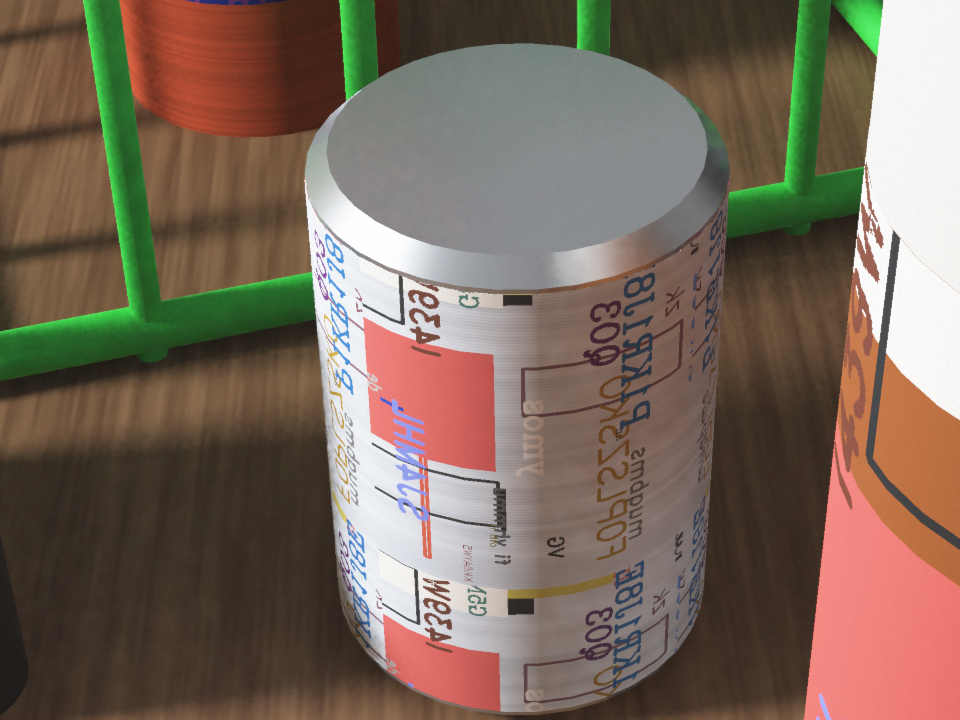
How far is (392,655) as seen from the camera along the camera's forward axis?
42.5 centimetres

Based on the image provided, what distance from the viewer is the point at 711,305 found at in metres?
0.386

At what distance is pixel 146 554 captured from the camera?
46.3 cm

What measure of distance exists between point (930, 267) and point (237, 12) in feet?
1.040

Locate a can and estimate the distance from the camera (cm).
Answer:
(519, 369), 36.7 cm

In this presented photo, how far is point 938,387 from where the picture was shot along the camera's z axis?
0.285m

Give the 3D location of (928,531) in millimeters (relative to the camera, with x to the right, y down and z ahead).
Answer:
(61, 23, 299)

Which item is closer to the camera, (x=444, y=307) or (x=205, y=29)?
(x=444, y=307)

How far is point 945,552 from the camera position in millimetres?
298

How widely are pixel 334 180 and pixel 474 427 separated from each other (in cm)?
4.8

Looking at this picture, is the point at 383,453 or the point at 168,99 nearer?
the point at 383,453

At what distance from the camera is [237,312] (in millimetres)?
510

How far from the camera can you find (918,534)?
301 millimetres

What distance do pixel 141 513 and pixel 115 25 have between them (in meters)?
0.103

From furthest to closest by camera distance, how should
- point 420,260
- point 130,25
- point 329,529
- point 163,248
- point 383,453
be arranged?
1. point 130,25
2. point 163,248
3. point 329,529
4. point 383,453
5. point 420,260

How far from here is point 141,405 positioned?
19.72 inches

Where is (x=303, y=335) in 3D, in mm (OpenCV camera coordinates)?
(-42, -6, 520)

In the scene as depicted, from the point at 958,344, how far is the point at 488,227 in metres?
0.106
